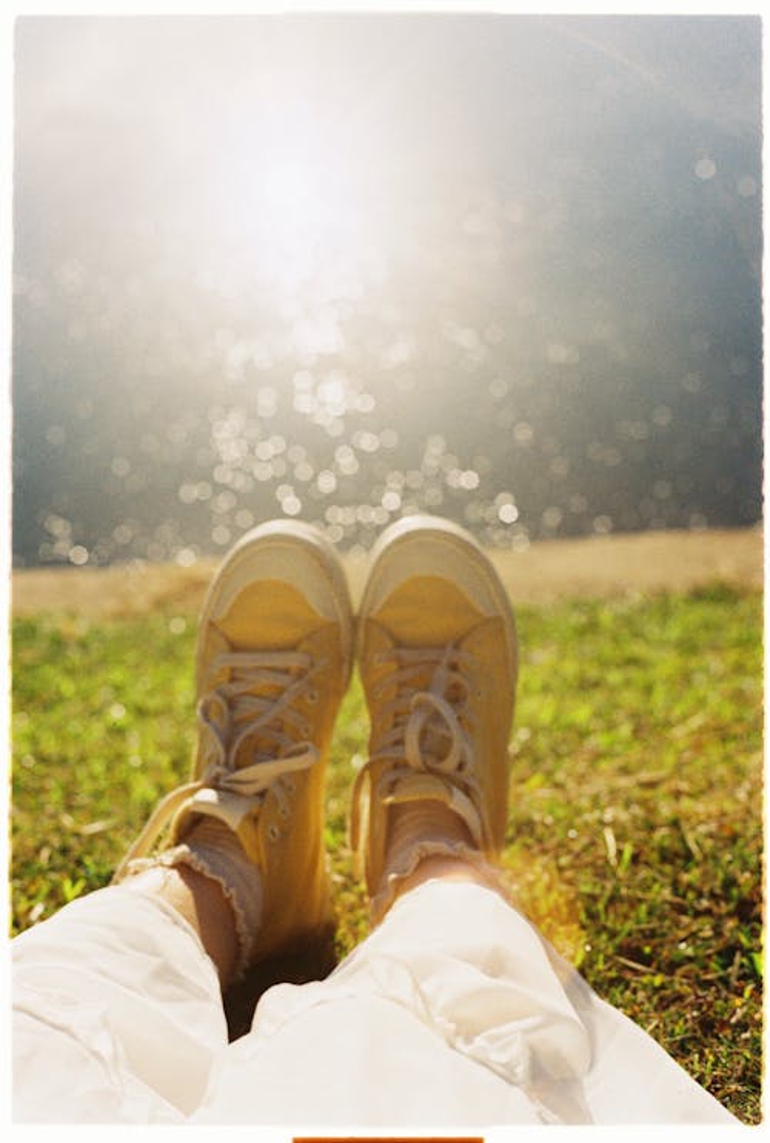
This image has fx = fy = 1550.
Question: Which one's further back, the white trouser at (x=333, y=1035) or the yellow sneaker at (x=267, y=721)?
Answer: yellow sneaker

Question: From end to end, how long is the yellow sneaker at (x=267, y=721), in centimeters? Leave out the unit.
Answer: 26.3

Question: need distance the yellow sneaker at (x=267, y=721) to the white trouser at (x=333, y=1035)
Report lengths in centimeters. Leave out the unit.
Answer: 29.9

